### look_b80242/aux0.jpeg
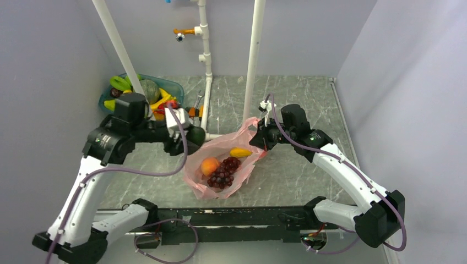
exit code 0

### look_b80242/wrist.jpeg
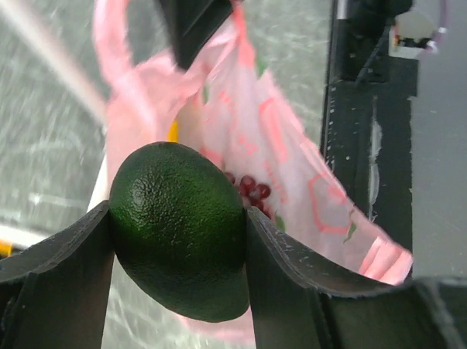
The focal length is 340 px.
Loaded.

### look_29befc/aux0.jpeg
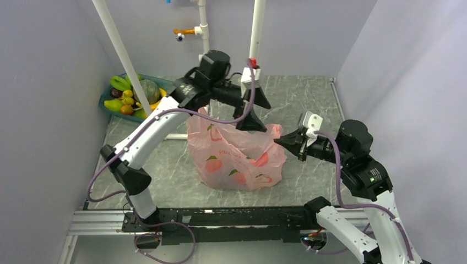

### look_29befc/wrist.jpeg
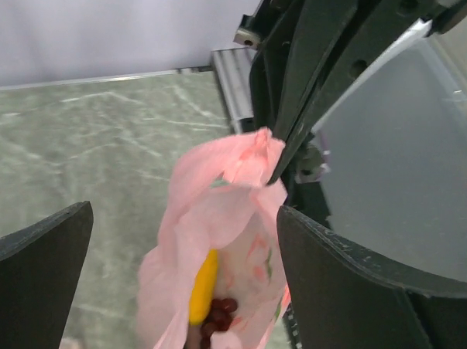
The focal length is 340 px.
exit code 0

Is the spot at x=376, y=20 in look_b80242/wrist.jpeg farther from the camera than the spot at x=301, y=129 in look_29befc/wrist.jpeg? yes
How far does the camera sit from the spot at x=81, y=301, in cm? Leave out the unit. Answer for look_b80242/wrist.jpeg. 8.9
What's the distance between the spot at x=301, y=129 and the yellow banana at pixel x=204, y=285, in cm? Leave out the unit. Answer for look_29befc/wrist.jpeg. 32.7
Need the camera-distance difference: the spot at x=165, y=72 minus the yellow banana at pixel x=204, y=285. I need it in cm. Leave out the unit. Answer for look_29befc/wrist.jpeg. 23.7
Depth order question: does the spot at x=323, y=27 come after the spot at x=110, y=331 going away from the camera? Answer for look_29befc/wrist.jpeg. no
